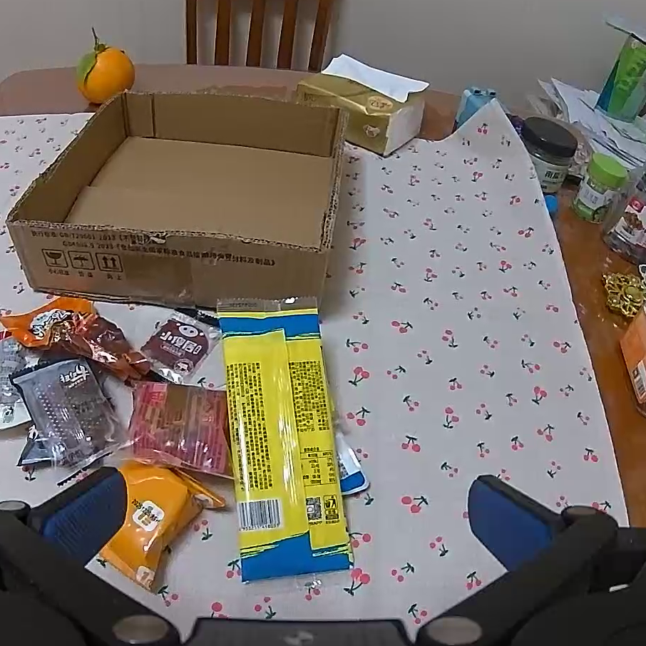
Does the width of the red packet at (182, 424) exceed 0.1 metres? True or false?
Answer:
false
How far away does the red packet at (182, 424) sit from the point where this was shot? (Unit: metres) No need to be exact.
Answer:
0.32 metres
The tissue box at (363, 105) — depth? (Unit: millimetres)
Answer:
557 millimetres
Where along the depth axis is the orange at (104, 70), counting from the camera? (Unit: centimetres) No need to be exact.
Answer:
59 centimetres
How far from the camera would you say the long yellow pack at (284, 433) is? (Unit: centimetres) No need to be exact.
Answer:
32 centimetres
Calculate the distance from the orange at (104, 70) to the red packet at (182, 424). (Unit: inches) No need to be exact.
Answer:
21 inches
